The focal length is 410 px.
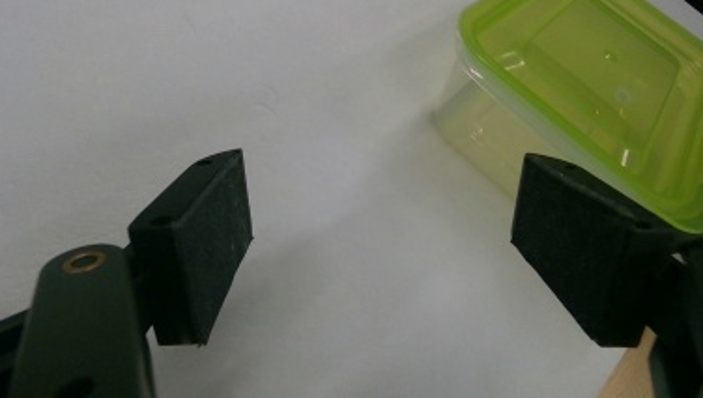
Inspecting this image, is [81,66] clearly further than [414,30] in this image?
No

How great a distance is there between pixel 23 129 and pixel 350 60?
133 mm

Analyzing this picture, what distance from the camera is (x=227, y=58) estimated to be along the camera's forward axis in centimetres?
17.2

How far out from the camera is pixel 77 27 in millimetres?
156

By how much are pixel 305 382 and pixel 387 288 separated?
0.135ft

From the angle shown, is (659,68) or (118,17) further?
(659,68)

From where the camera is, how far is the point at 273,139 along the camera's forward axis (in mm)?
159

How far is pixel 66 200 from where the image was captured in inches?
4.83

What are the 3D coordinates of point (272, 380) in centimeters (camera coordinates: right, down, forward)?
(-2.3, 5.1, 11.6)

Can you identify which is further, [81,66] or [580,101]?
[580,101]

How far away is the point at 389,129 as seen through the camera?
0.596 ft

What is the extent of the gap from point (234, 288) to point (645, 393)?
158 millimetres

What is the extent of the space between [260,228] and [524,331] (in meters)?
0.104

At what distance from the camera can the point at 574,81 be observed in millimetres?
232

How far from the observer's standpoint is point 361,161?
0.167 meters

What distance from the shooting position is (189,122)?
0.151 metres

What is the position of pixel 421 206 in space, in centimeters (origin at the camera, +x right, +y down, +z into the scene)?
(2.9, 0.3, 16.5)

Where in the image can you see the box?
[595, 77]
